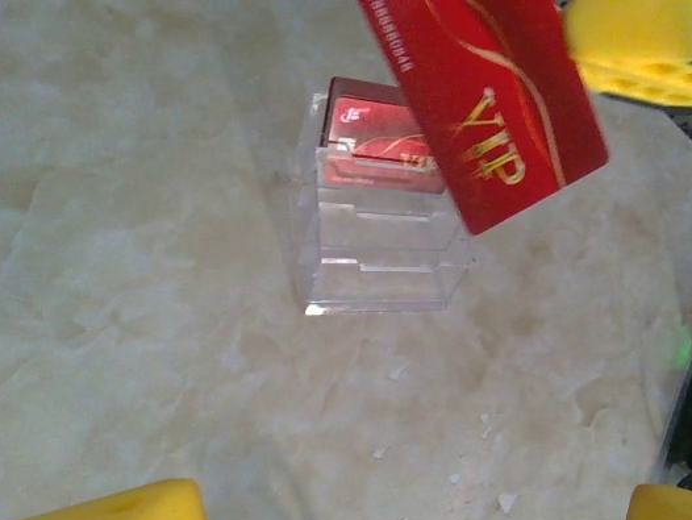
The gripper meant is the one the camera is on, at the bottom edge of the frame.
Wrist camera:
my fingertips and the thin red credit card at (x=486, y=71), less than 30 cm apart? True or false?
True

